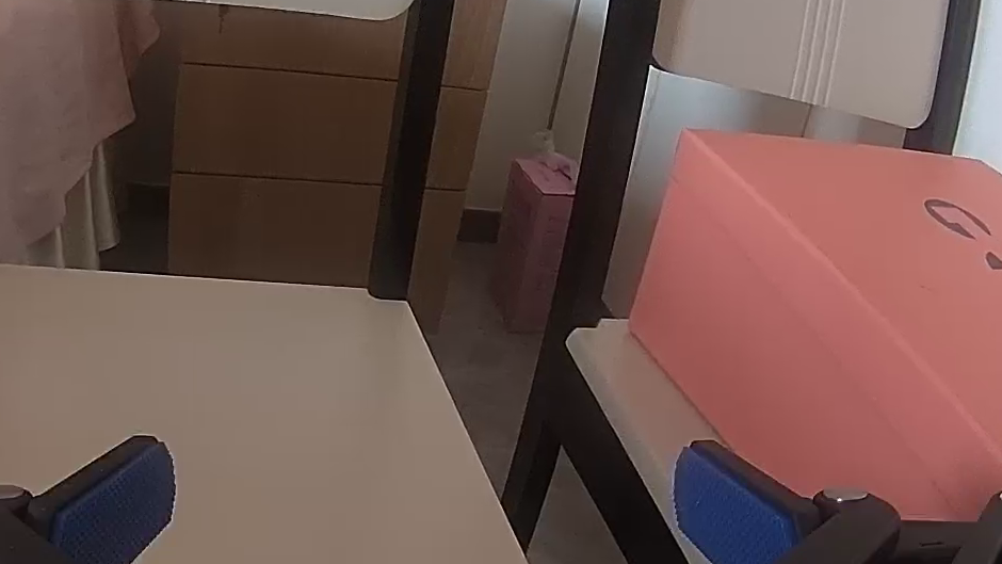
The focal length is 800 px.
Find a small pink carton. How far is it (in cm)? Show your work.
Location: (539, 235)
Endpoints: (516, 333), (547, 152)
Span in pixels = sqrt((547 - 516)**2 + (333 - 152)**2) = 184 px
Actual span ~ 30.5 cm
Distance from the camera = focal length * actual span / span in pixels = 800 * 30.5 / 184 = 132.6 cm
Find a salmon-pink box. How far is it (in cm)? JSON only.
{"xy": [912, 320], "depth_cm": 31.2}
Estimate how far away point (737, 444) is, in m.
0.410
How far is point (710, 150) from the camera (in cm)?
45.0
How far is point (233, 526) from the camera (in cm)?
31.8
